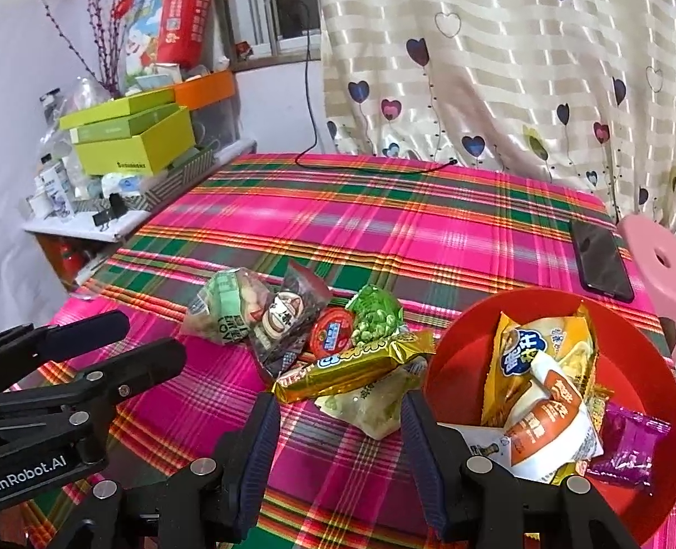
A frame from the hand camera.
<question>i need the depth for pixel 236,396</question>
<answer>Somewhere near 25.7 centimeters.</answer>
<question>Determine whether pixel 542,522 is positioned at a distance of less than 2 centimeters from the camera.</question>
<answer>no</answer>
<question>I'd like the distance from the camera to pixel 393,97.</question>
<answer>Pixel 393,97 sits about 65.5 centimeters away.</answer>
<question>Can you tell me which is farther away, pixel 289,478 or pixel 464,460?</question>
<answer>Pixel 289,478 sits farther back.</answer>
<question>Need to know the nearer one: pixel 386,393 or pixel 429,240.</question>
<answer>That would be pixel 386,393.</answer>
